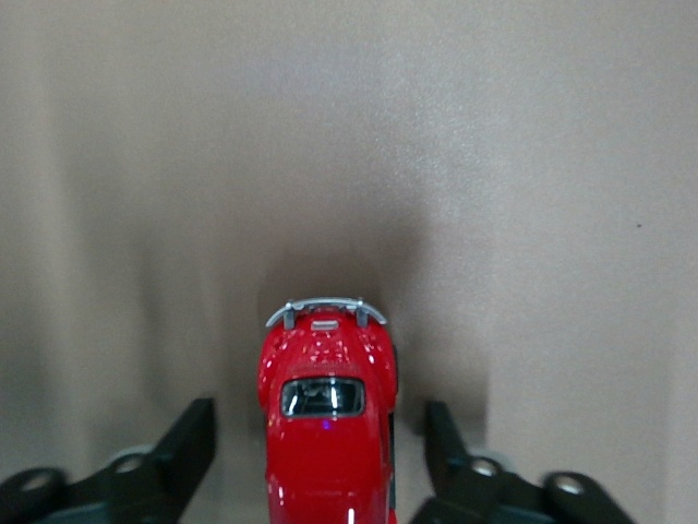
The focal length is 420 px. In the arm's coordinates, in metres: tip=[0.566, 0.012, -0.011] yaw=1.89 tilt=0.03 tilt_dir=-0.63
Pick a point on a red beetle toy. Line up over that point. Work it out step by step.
Red beetle toy: at (328, 366)
Spot straight below the gripper: (323, 417)
Gap right in the image ≈ 0.005 m
Gap up in the image ≈ 0.034 m
Image right, in the arm's axes = (cos(yaw), sin(yaw)) = (cos(1.89), sin(1.89)) = (-0.314, 0.949)
Image up, in the arm's axes = (-sin(yaw), cos(yaw)) = (-0.949, -0.314)
Move = gap right * image right + gap up * image up = 0.005 * (-0.314, 0.949) + 0.034 * (-0.949, -0.314) = (-0.034, -0.006) m
Goal = tip + move = (0.566, 0.012) + (-0.034, -0.006) = (0.532, 0.006) m
Length of the move = sqrt((-0.034)^2 + (-0.006)^2) = 0.035 m
Lined up before the move (within 0.02 m)? 0.035 >= 0.02, so no
